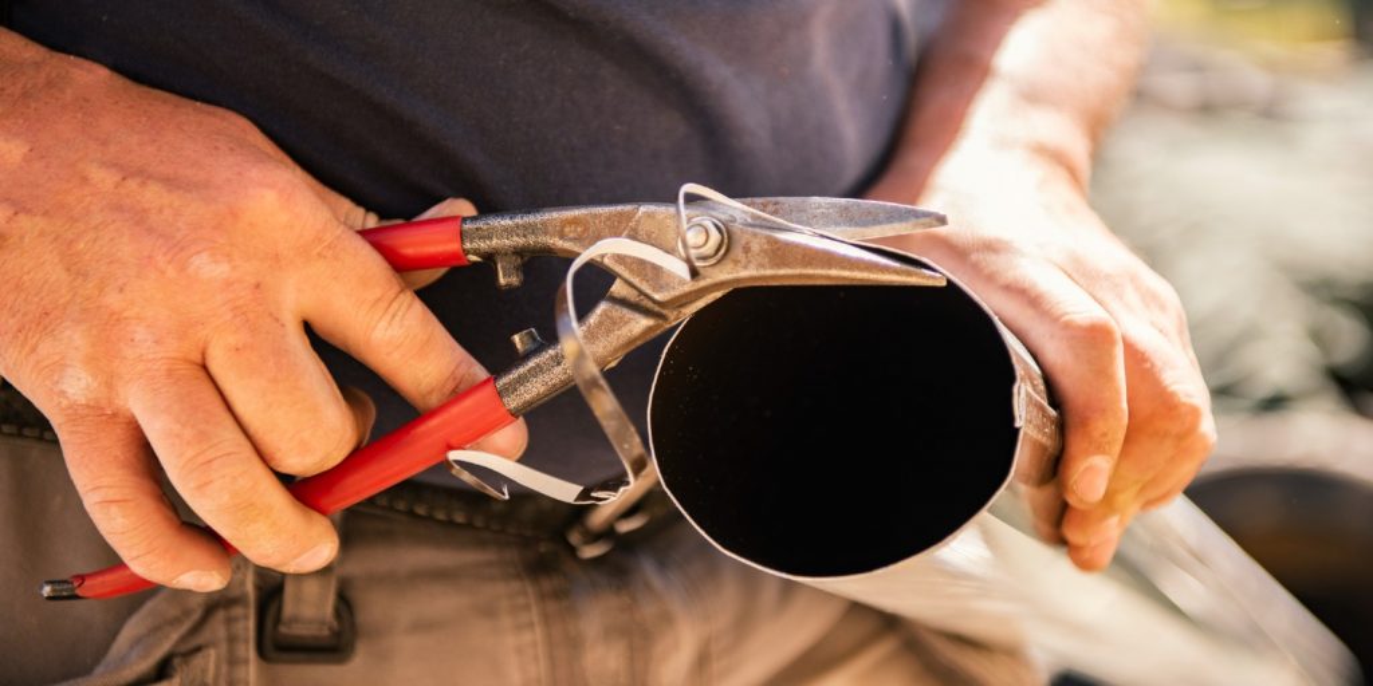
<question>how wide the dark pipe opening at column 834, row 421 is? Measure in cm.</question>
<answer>9.0 cm</answer>
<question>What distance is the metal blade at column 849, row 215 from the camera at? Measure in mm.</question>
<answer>483 mm</answer>
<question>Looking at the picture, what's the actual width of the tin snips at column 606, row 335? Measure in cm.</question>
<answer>7.5 cm</answer>
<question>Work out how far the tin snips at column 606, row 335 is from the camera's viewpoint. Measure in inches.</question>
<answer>18.8 in</answer>
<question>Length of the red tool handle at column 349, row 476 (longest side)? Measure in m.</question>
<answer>0.128 m</answer>
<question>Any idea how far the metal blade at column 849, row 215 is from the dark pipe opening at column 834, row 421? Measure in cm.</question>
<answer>5.4 cm</answer>
